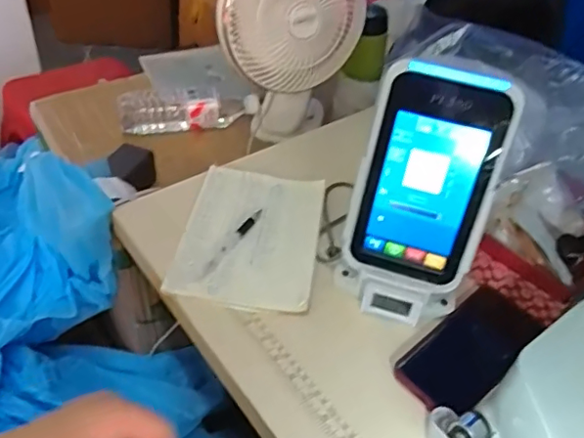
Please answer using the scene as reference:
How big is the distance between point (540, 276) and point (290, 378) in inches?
11.13

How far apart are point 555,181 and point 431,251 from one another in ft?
0.621

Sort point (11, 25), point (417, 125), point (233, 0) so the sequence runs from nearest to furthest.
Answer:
1. point (417, 125)
2. point (233, 0)
3. point (11, 25)

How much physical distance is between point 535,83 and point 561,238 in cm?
18.5

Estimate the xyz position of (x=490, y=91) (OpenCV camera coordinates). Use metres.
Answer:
(0.178, -0.114, 0.498)

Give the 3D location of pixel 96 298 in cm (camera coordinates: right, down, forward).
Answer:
(-30.6, 12.5, 87.1)

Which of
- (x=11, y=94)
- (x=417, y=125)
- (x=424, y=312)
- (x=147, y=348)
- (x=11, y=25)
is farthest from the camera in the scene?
(x=11, y=25)

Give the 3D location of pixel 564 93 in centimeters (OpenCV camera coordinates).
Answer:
(30.5, -14.1, 62.3)

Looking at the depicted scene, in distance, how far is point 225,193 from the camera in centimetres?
73.1

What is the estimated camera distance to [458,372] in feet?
2.659

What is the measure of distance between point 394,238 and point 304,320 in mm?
127

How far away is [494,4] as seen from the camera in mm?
1048

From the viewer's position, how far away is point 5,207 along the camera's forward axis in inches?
40.48

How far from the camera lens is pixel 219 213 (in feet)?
2.282

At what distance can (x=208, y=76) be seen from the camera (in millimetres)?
1064

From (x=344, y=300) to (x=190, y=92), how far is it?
1.641 ft

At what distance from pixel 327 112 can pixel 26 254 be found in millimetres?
571

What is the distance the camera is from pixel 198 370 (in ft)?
3.103

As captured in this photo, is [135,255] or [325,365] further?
[135,255]

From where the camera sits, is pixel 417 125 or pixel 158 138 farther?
pixel 158 138

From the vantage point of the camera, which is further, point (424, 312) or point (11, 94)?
point (11, 94)

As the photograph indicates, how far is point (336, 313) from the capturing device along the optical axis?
0.591 m

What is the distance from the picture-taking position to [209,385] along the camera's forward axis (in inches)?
37.18
